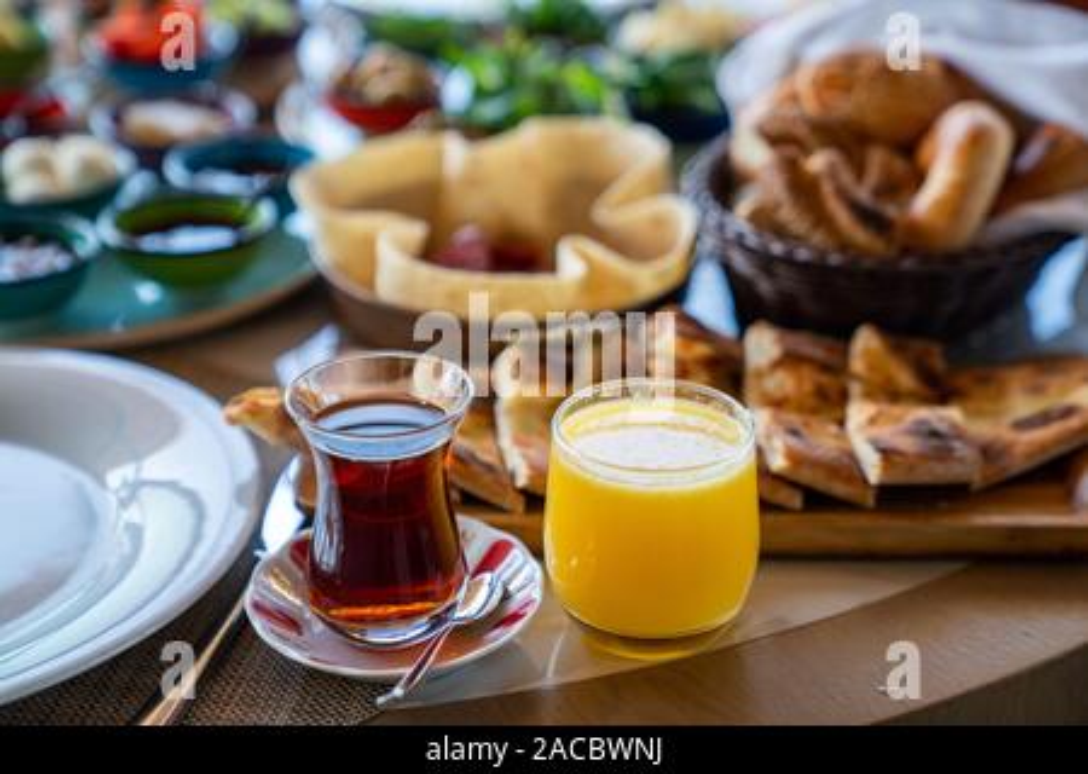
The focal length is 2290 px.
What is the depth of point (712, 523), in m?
0.86
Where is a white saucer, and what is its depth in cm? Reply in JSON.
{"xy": [371, 663], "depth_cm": 85.3}
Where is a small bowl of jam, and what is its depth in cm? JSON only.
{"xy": [189, 235], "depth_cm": 120.8}
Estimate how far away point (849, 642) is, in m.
0.90
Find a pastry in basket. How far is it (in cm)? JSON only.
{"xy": [506, 216], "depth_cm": 122.2}
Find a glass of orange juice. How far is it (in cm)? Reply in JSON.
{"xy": [651, 509], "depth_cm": 85.7}
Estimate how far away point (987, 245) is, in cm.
107.8
